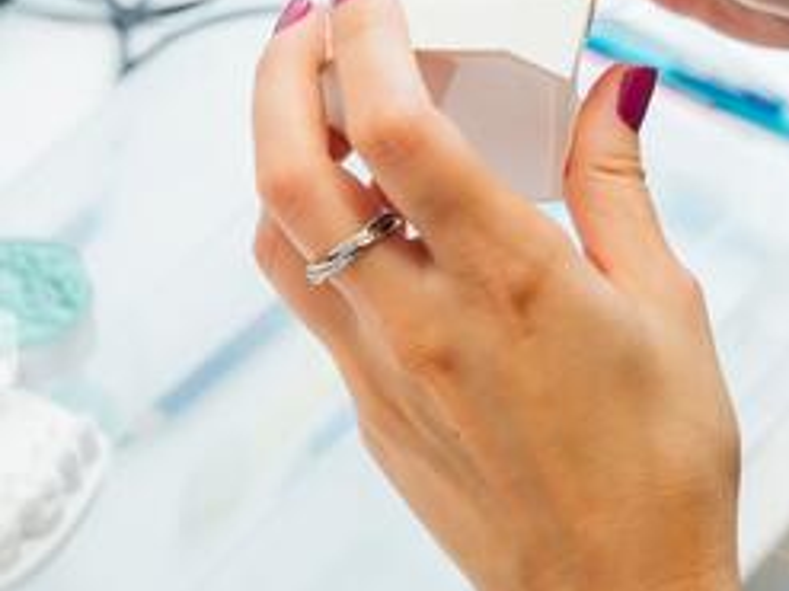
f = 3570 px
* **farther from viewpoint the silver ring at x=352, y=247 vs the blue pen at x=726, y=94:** blue pen
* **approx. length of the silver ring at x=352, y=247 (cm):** 1.9
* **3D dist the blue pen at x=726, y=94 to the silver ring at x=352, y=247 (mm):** 143
